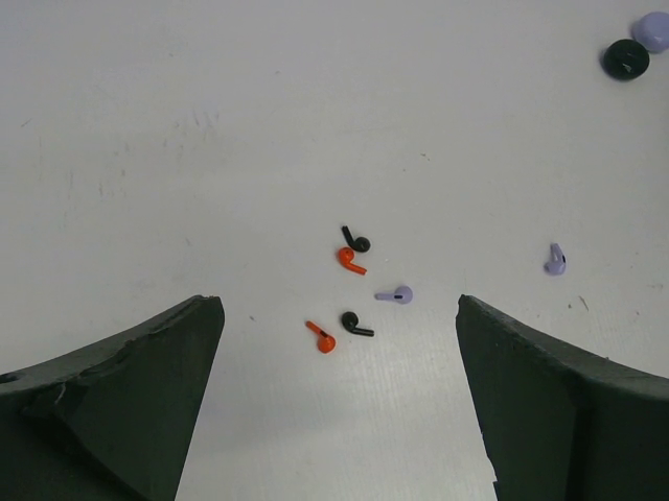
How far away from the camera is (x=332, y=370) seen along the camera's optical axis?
358 mm

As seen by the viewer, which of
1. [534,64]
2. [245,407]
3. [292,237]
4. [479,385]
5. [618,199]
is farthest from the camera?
[534,64]

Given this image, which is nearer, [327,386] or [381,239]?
[327,386]

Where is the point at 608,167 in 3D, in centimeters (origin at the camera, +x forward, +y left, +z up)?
(44.2, -29.9, 9.5)

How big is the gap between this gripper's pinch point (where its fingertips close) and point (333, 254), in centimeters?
23.6

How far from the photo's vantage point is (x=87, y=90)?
15.76 inches

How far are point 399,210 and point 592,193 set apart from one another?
0.213 m

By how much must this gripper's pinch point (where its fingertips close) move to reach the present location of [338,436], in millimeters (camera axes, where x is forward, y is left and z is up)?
(196, -3, -136)

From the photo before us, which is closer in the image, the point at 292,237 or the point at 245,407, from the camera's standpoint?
the point at 245,407

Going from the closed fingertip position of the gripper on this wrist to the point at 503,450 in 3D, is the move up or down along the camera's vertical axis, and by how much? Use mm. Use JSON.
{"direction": "down", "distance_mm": 33}

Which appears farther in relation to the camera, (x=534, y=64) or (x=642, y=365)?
(x=534, y=64)

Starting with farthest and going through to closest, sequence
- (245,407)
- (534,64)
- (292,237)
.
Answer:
(534,64) > (292,237) > (245,407)

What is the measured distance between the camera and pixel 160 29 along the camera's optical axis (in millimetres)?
426

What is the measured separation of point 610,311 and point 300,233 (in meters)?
0.314

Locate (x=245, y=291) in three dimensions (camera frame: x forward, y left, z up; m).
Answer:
(0.367, 0.080, -0.033)

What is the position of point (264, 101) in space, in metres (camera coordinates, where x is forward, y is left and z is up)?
(0.418, 0.072, 0.156)

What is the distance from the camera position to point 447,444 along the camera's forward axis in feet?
1.157

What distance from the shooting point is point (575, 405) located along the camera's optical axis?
2.89 inches

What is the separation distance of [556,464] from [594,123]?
19.17 inches

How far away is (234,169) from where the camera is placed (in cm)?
39.6

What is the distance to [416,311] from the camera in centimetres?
37.9

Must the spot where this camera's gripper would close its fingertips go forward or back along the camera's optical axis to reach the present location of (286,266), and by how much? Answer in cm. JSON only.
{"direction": "forward", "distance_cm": 22.8}

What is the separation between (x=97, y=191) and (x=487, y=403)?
0.383 m

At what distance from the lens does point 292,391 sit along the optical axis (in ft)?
1.149

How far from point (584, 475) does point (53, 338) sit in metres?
0.390

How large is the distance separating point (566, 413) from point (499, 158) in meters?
0.399

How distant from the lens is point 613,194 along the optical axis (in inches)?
17.09
